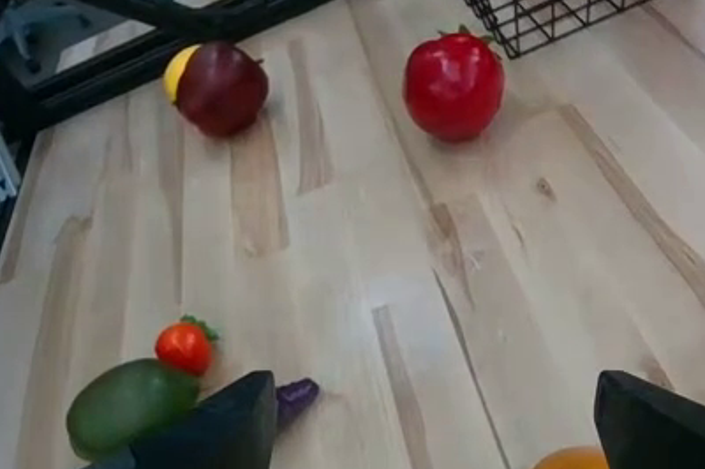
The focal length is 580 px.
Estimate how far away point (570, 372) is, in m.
0.29
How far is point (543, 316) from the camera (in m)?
0.31
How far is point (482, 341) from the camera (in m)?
0.31
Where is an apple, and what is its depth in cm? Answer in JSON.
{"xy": [215, 81], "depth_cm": 46.5}
